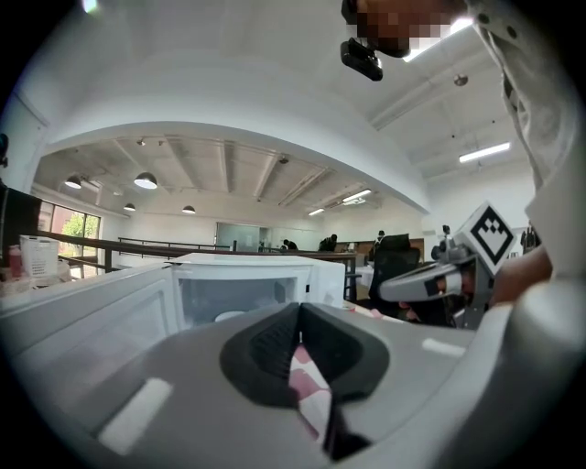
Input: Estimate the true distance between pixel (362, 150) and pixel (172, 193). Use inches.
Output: 243.3 in
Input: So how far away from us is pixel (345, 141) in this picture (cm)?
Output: 171.0 cm
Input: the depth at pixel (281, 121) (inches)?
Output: 51.7 in
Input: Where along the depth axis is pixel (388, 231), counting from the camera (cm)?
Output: 432.5 cm
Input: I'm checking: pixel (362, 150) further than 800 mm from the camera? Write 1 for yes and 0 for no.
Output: 1
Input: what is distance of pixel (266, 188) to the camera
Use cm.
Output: 515.8 cm
